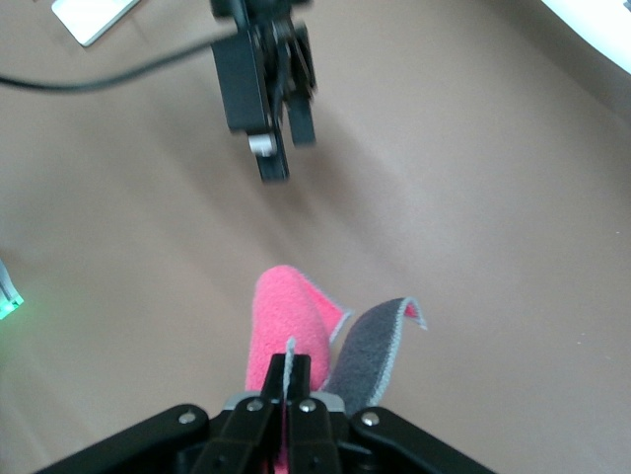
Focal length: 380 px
**Is the distance from the camera to point (387, 285) greater than the distance to point (194, 97)?**
No

**Camera-to-point (360, 128) range? Use cm. Roughly is fine.**
59 centimeters

**Estimate how far point (360, 128) lies from point (139, 148) in the physical scene. Use cm. Roughly is fine.**
37 centimeters

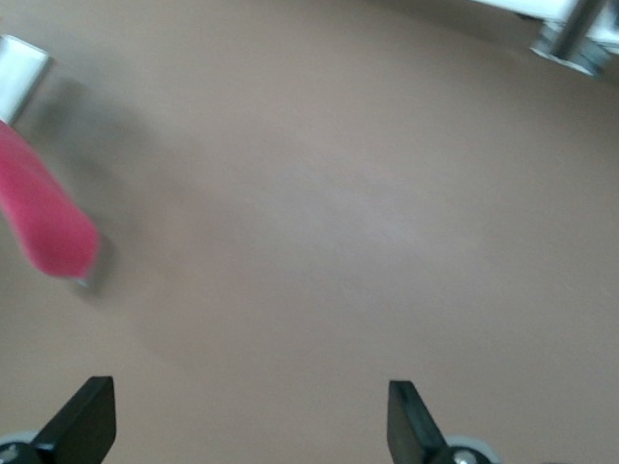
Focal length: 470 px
**Is the distance from the camera to point (500, 314) greater than the distance to point (272, 46)?**
No

**Camera-to-point (148, 321) range? Use cm. Roughly is fine.**
65 centimeters

**Estimate how far point (31, 46) lies from point (272, 46) in the physical scene. Use cm. Roughly is fine.**
45 centimeters

